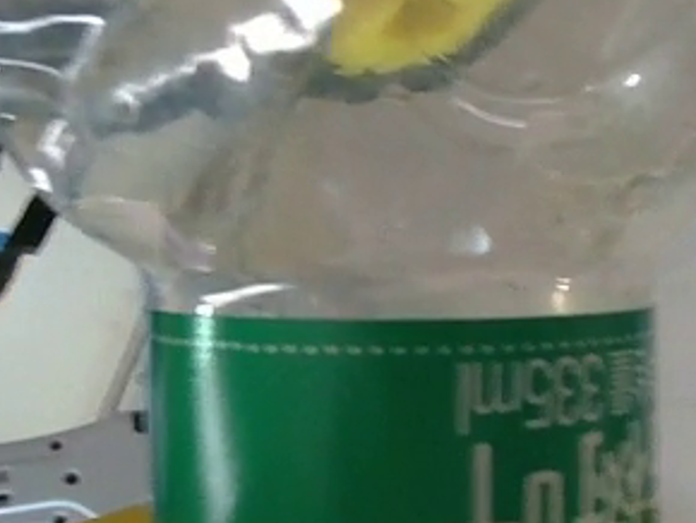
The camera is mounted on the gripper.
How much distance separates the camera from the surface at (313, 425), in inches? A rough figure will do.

Maybe 3 inches.

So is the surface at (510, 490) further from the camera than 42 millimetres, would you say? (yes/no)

Yes

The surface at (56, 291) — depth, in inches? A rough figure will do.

Looks like 30 inches.

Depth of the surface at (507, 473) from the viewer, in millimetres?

About 66 millimetres.

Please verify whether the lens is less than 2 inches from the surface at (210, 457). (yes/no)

No

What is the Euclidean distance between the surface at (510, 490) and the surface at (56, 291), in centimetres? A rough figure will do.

Around 73 centimetres, point to point.

